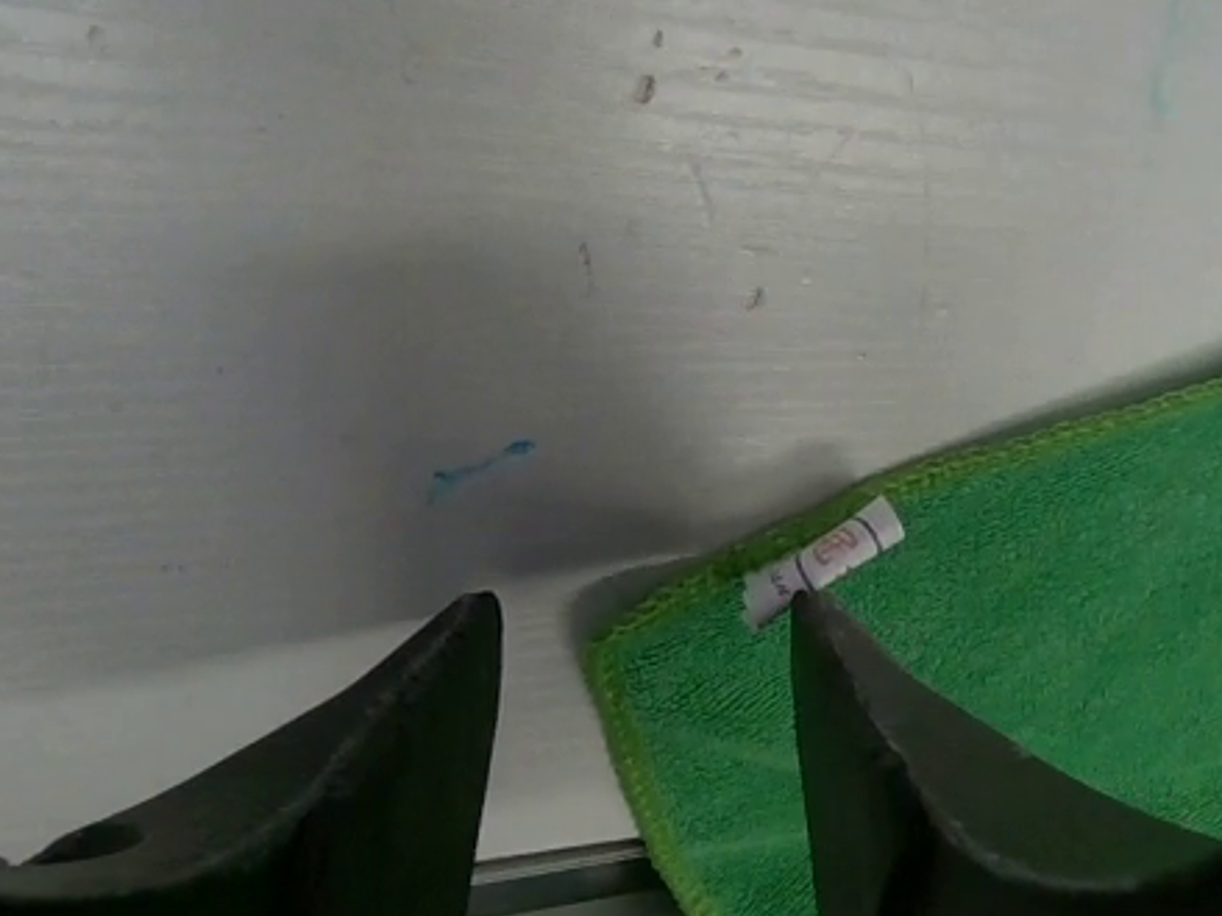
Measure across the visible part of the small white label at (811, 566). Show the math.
Actual span ≈ 2.7 cm
Edges: (743, 608), (896, 515)
Span in the image = √((896 − 743)² + (608 − 515)²) = 179 px
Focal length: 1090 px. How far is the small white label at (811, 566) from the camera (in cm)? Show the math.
Depth = focal length × actual span / span in the image = 1090 × 2.7 / 179 = 16.4 cm
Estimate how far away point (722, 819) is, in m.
0.191
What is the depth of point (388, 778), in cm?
9.2
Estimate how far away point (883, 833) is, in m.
0.085
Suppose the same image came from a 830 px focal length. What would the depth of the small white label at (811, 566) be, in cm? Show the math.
Depth = focal length × actual span / span in the image = 830 × 2.7 / 179 = 12.5 cm
